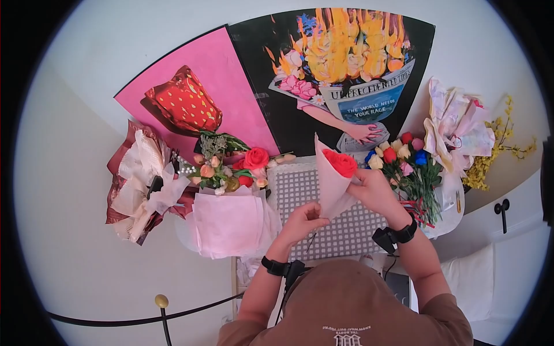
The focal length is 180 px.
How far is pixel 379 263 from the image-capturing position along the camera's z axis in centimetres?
109.0

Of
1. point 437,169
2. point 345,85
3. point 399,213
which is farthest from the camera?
point 437,169

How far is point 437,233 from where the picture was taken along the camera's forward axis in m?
0.46

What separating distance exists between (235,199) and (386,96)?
0.62 metres

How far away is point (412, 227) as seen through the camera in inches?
11.40

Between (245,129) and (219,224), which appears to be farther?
(219,224)

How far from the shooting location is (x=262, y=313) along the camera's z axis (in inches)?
14.24

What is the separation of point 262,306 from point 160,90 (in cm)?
64.4

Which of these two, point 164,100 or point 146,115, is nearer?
point 164,100

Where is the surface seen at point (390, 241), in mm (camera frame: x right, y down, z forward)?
(230, 130, 320)

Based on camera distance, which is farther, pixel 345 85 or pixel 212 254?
pixel 212 254

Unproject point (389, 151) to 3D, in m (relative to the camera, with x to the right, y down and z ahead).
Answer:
(0.370, -0.104, 0.539)

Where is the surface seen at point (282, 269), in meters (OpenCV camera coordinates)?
(-0.005, 0.220, 0.407)

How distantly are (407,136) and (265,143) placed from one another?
1.780ft

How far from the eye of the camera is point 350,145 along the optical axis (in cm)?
62.6

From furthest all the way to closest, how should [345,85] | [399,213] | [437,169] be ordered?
[437,169]
[345,85]
[399,213]

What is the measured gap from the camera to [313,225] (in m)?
0.43

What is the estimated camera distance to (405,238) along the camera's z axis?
294 mm

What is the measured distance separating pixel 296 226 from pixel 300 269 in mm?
114

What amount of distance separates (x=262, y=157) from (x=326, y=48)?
1.456 feet

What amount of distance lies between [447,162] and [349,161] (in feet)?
1.22

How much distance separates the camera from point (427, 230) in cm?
47.5

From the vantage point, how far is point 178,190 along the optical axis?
1.552 feet
